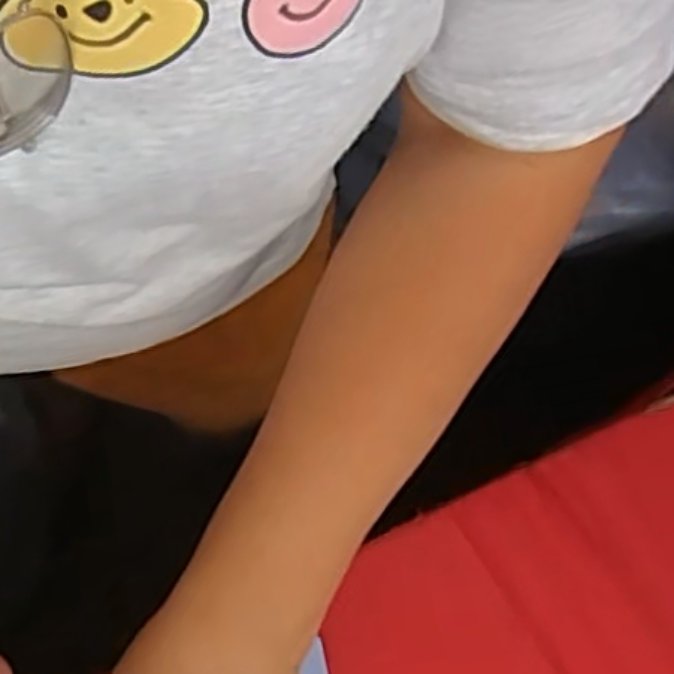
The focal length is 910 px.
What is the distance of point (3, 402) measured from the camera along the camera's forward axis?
1.178 m

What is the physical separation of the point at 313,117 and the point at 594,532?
1.232 ft

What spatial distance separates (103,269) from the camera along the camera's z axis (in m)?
0.336

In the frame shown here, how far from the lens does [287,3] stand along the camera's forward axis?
23.3cm

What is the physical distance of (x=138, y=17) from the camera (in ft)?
0.749

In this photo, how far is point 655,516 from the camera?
1.879ft

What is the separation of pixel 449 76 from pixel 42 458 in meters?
1.023

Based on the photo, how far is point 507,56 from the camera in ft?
1.008

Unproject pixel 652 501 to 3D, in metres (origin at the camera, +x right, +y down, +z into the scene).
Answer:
(0.176, 0.096, 0.576)

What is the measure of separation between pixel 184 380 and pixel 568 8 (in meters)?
0.426

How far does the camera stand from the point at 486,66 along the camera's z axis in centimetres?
31.1

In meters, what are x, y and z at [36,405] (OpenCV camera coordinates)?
(-0.429, 0.097, 1.234)

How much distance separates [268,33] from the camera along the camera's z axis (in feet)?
0.782

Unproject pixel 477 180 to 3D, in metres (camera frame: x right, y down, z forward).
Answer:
(0.049, -0.059, 0.356)

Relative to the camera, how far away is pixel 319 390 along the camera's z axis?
1.279 ft
